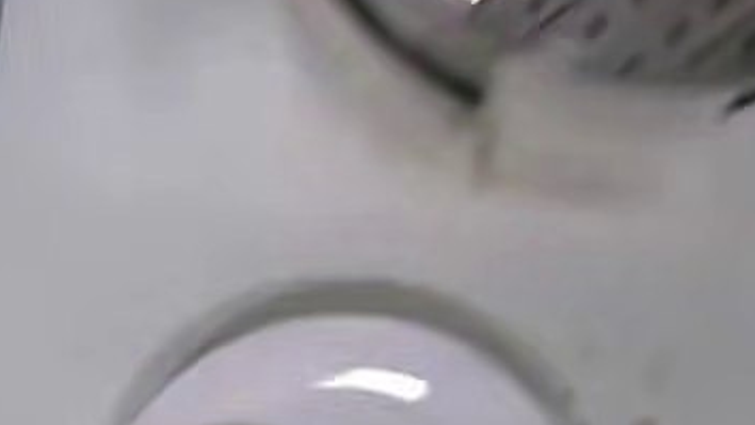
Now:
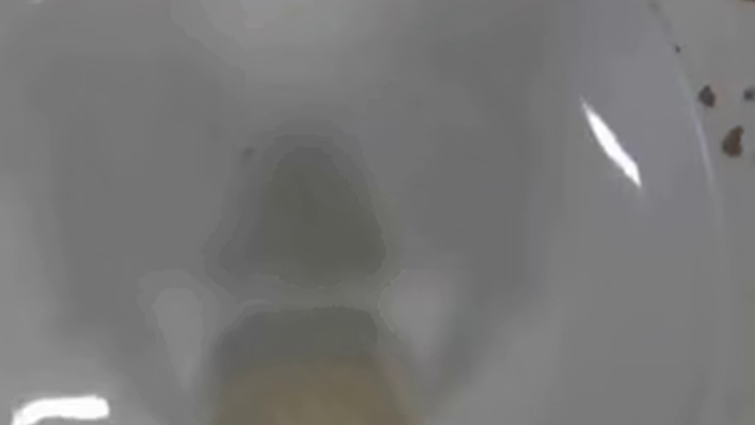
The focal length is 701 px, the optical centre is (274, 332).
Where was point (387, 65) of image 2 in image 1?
out of view
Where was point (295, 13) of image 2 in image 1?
[380, 413]
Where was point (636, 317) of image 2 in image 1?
out of view
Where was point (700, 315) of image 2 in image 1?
out of view
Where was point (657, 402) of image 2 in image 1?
out of view
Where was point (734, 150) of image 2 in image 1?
out of view
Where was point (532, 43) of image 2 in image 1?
out of view
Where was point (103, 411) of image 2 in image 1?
out of view
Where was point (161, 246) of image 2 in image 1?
out of view
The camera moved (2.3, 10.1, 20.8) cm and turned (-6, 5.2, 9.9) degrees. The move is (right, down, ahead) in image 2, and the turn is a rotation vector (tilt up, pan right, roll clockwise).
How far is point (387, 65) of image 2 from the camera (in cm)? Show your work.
Match in image 1: out of view, so can't triangulate
Estimated depth: about 23.9 cm
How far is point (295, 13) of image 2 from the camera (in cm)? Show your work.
Match in image 1: (380, 413)
Lens distortion: small
With the camera's turn undone = (380, 413) rotated by (6, -5.2, -9.9) degrees = (321, 325)
Shift in y = 325 - 13 = 312 px
Pixels from centre = 325 - 332 = -7 px
Depth = (focal length * move down - pixels from centre * move ahead) / shift = (701 * 10.1 - (-7) * 20.8) / 312 = (7080.1 - (-145.6)) / 312 = 7225.7 / 312 = 23.2 cm
